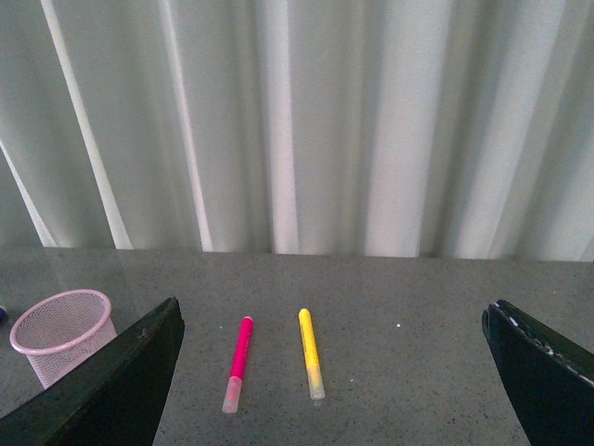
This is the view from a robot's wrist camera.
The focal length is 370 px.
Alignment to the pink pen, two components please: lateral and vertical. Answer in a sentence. The sideways and vertical offset from the gripper's axis to the pink pen is 7.7cm to the left and 28.5cm down.
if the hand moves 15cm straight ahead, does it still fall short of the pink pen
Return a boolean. True
